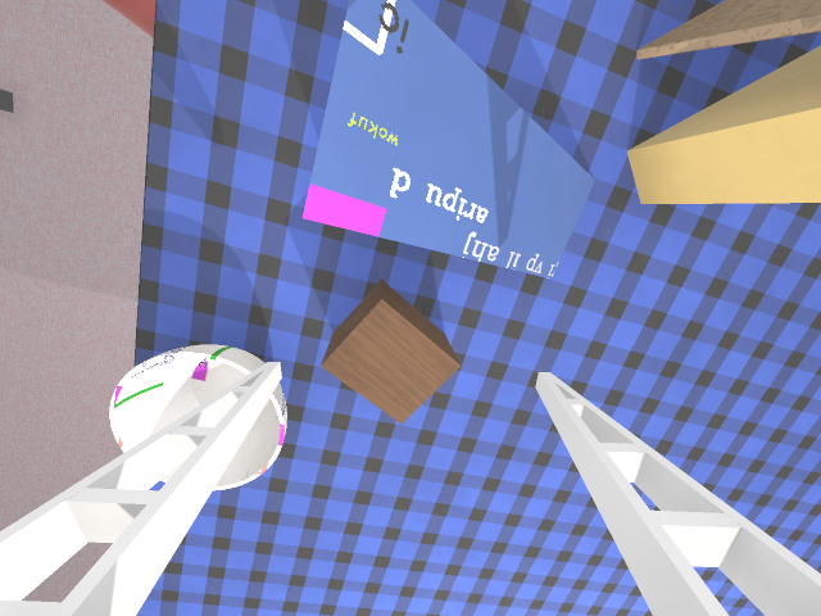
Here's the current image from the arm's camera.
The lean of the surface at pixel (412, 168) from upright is 54 deg.
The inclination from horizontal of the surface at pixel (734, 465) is 0 deg.
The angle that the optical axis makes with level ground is 72 deg.
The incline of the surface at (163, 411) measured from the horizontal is 63 deg.
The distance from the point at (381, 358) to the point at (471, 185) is 8.9 centimetres.
